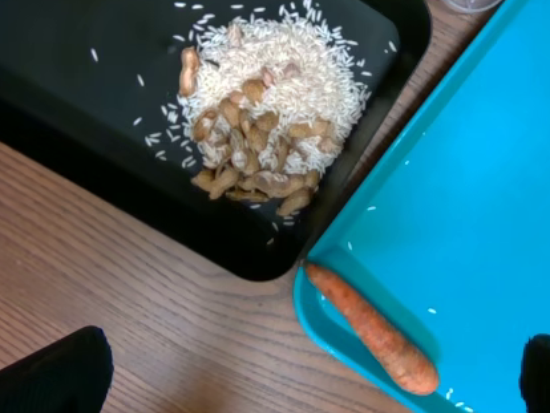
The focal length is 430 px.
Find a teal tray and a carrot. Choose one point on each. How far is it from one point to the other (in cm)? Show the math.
Teal tray: at (538, 218), depth ≈ 28.3 cm
Carrot: at (409, 368), depth ≈ 27.9 cm
Offset across the image ≈ 13.0 cm
Depth offset = 28.3 − 27.9 = 0.4 cm
Distance = √(offset across the image² + depth offset²) = √(13.0² + 0.4²) = 13.0 cm
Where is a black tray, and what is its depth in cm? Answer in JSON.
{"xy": [52, 7], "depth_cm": 26.3}
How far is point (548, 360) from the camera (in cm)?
8.6
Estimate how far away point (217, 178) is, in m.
0.270
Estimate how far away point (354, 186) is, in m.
0.283
